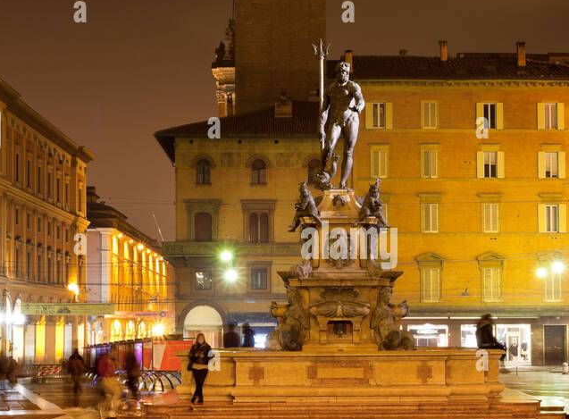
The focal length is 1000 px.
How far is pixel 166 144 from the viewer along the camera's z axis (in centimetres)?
5817

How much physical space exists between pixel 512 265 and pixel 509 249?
93cm

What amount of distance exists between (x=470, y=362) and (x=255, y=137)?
39.1 metres

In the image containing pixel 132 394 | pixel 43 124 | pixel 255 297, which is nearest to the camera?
pixel 132 394

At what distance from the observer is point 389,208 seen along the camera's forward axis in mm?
55157

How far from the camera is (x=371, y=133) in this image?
56.1 metres

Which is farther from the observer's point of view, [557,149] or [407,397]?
[557,149]

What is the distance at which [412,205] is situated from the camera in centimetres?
5562

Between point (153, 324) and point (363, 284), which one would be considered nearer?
point (363, 284)

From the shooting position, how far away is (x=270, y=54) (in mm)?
63688

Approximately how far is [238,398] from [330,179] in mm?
6789

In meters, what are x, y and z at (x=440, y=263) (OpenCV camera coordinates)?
(8.68, 2.96, 54.99)

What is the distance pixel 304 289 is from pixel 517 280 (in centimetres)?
3480

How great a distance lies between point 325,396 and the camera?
18.9m

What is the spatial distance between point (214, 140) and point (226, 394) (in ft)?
127

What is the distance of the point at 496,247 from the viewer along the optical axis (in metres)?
55.1

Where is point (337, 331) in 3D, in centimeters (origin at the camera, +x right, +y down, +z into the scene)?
(115, 267, 2166)

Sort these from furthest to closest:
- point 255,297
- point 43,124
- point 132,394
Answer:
point 43,124, point 255,297, point 132,394

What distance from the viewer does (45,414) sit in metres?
21.5

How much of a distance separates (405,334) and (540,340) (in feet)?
114

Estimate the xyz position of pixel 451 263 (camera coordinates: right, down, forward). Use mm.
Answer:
(9289, 2964, 55012)

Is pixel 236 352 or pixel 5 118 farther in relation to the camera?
pixel 5 118

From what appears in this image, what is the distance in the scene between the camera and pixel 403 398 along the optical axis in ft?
61.0
